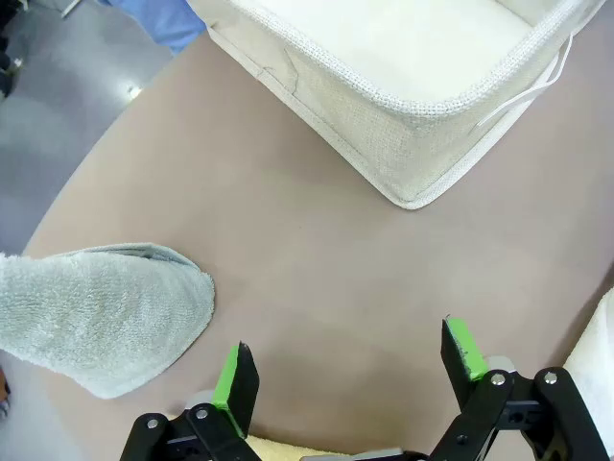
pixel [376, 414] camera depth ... 9.1 inches
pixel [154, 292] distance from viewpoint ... 8.2 inches
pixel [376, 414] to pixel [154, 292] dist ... 7.0 inches
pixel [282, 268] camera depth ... 10.2 inches
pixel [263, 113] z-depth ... 10.9 inches
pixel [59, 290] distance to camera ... 5.5 inches
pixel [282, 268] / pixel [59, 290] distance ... 6.2 inches
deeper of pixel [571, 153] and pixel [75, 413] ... pixel [75, 413]
